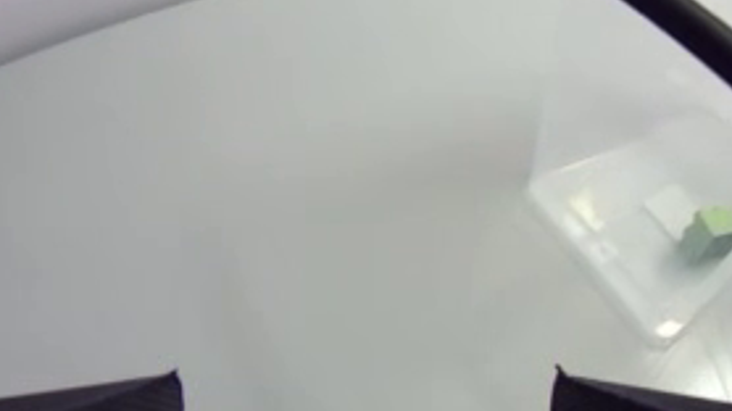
**Question:** Estimate the camera's range to the spot at (56, 193). Answer in a sentence.
**Answer:** I'd estimate 35.2 cm.

**Question:** Tell me the distance from the camera to the spot at (264, 409). Answer in a sentence.
**Answer:** That's 27.4 cm.

**Question:** depth of the spot at (520, 175)
Answer in a sentence.
**Answer:** I'd say 38.4 cm.

